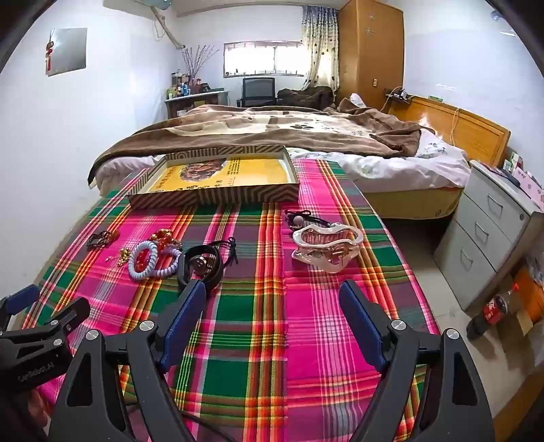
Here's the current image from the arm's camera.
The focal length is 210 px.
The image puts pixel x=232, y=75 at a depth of 227.8 cm.
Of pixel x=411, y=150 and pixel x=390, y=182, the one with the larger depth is pixel x=411, y=150.
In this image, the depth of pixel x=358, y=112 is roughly 160.0 cm.
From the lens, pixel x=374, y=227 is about 30.4 cm away.
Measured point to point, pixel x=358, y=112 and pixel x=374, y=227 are 179.9 cm apart.
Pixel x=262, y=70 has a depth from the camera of 227.2 cm.
